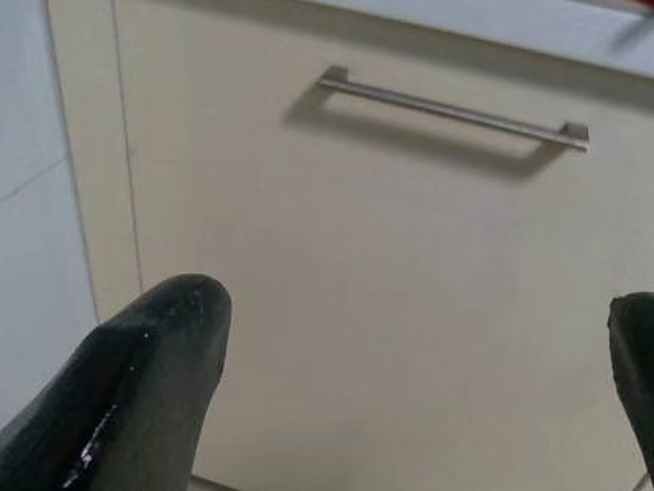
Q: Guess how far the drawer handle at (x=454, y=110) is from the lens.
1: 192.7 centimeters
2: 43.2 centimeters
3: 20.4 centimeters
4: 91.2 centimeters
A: 2
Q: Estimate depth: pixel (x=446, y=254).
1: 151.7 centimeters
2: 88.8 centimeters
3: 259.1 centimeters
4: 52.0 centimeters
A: 4
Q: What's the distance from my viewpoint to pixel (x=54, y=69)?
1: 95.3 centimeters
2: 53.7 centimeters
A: 2
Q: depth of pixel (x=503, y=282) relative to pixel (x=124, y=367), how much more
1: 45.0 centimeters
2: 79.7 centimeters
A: 1
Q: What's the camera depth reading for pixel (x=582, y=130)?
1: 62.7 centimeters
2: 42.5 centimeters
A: 2
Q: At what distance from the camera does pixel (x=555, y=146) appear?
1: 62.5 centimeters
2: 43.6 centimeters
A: 2
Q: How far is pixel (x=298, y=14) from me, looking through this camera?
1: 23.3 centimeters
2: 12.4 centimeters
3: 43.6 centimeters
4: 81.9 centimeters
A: 3
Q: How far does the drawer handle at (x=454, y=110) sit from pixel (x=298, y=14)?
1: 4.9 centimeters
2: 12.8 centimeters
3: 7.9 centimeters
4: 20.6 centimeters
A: 2
